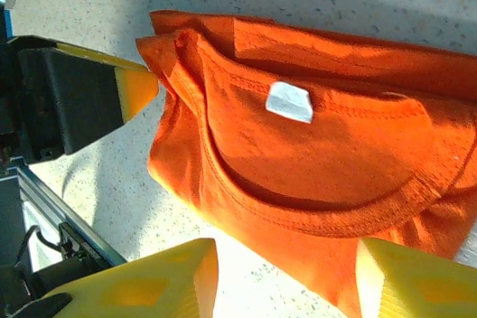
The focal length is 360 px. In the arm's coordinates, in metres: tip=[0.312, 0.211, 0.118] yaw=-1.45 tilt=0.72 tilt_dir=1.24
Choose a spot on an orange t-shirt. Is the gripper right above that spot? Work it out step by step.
Orange t-shirt: pixel (397, 159)
Going straight down, the gripper lands at: (401, 177)
Gap right in the picture ≈ -0.002 m
Gap up in the picture ≈ 0.008 m
Picture right, in the arm's axes = (cos(yaw), sin(yaw)) = (cos(-1.45), sin(-1.45)) = (0.121, -0.993)
Picture up, in the arm's axes = (-sin(yaw), cos(yaw)) = (0.993, 0.121)
Move = gap right × picture right + gap up × picture up = -0.002 × (0.121, -0.993) + 0.008 × (0.993, 0.121) = (0.008, 0.003) m
Target = tip + move = (0.312, 0.211) + (0.008, 0.003) = (0.320, 0.214) m
Length of the move = √(0.008² + 0.003²) = 0.009 m
Lined up (within 0.02 m)? 0.009 < 0.02, so yes
